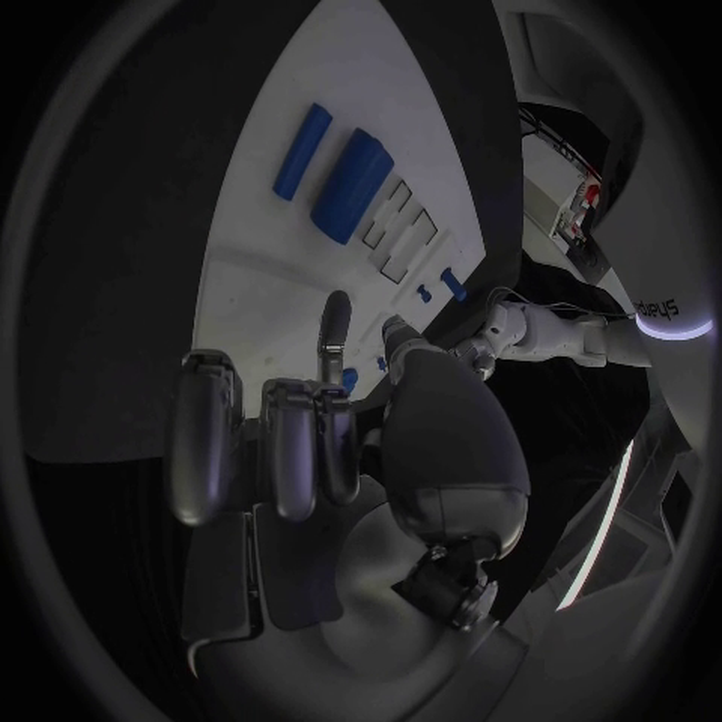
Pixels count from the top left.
- How much does the blue cylinder seen at (x=364, y=164) measure along its longest side (cm)? Reply in plain English.
- Along its longest axis, the blue cylinder seen at (x=364, y=164) measures 6.1 centimetres.
